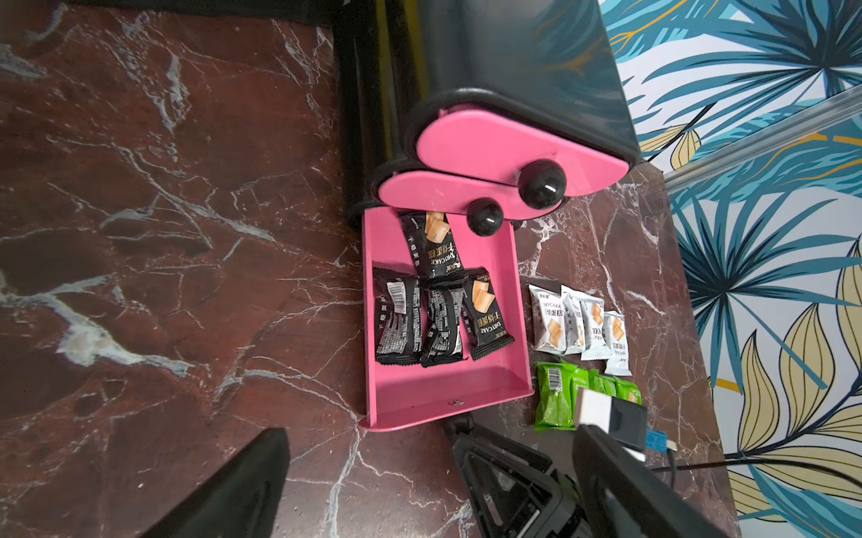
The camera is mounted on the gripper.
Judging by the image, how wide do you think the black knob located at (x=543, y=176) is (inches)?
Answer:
About 1.2 in
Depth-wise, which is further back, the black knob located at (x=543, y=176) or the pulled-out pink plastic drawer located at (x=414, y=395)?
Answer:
The pulled-out pink plastic drawer
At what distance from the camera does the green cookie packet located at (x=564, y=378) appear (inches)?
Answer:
About 13.8 in
